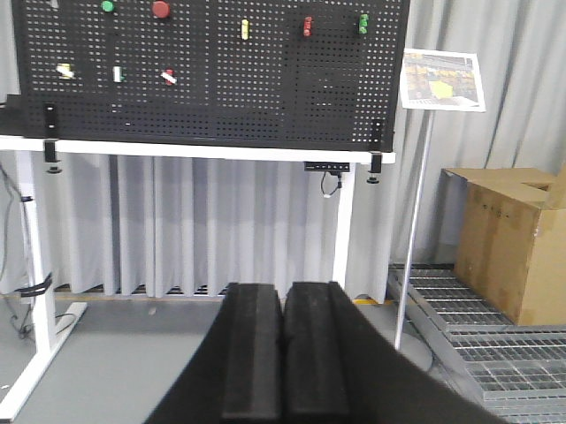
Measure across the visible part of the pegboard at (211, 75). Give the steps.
Physical span ~ 97.3 cm
Opposite edges: (20, 75), (398, 75)
Apparent span = 398 - 20 = 378 px
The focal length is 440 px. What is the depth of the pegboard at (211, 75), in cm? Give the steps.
Depth = focal length * physical span / apparent span = 440 * 97.3 / 378 = 113.3 cm
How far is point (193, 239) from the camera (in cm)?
199.9
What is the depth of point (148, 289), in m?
2.029
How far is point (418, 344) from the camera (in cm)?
180.0
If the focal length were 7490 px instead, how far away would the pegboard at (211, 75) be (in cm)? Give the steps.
Depth = focal length * physical span / apparent span = 7490 * 97.3 / 378 = 1928.0 cm
